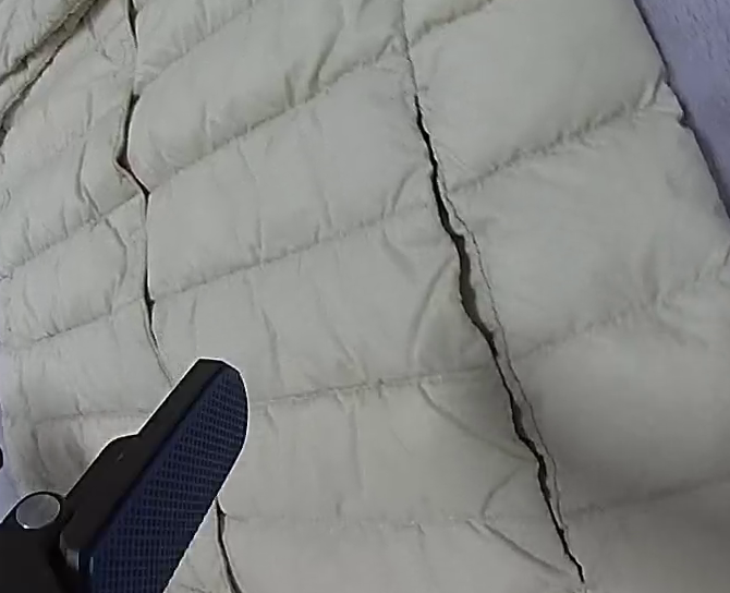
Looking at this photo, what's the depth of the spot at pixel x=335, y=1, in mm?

approximately 188 millimetres

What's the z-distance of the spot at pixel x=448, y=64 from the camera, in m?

approximately 0.166 metres

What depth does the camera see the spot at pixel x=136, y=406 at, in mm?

approximately 285 millimetres

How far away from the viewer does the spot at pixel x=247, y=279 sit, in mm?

approximately 223 millimetres

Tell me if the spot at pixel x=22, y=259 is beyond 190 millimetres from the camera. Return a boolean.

true

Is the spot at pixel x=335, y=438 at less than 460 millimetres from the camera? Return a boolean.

true

